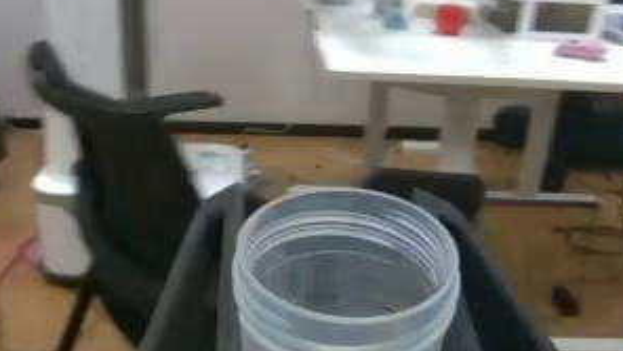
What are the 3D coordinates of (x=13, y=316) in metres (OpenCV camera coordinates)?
(-0.769, 0.362, 1.683)

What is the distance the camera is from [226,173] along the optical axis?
191.3 cm

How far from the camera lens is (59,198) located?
5.686 feet

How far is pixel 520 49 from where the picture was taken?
1607mm

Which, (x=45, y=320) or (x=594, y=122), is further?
(x=594, y=122)

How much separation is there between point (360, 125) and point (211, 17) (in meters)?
0.832

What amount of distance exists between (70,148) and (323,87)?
1561 millimetres

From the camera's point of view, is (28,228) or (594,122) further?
(594,122)

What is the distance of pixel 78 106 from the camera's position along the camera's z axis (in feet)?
2.520

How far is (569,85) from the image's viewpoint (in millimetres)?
1348

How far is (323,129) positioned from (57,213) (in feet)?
5.345

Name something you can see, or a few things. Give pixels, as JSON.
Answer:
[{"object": "clear test tube", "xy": [344, 349]}]

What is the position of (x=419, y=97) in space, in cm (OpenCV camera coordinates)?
(49.2, -35.1, 321.3)

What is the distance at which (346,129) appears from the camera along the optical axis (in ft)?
10.525

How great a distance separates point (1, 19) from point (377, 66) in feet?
7.103

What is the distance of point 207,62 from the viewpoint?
3.033m

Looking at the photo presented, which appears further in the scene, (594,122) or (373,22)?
(594,122)

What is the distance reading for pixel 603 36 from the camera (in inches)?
71.40
